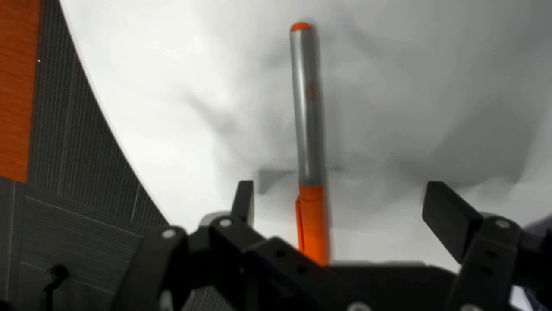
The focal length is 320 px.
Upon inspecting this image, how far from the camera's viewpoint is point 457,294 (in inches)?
2.91

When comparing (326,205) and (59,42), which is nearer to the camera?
(326,205)

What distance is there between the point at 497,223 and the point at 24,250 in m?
1.435

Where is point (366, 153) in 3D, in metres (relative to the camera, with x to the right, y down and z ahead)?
(0.045, -0.001, 0.164)

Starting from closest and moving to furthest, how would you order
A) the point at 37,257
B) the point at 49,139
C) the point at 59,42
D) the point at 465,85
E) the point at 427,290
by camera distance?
the point at 427,290 < the point at 465,85 < the point at 59,42 < the point at 49,139 < the point at 37,257

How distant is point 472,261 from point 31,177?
4.099 feet

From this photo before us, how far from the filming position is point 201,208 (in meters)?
0.176

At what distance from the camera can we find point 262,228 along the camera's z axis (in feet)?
0.600

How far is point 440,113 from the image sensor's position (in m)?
0.154

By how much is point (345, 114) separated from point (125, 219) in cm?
107.4

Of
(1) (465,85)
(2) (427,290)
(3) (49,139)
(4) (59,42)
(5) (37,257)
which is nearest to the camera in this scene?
(2) (427,290)

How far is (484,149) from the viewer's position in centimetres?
16.1

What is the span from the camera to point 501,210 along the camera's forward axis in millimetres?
174

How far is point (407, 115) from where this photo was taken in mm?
155

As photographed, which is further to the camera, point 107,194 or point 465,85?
point 107,194

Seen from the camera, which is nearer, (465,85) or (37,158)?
(465,85)

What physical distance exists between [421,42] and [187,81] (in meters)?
0.109

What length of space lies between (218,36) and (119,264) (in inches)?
47.41

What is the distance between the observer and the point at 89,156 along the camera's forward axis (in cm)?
97.5

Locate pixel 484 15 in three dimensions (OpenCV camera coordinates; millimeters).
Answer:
(89, -61, 138)

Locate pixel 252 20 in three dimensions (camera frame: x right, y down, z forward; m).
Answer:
(-0.012, -0.060, 0.139)

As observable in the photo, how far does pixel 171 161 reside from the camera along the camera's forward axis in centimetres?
16.4

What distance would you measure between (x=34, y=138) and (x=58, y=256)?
1.449ft
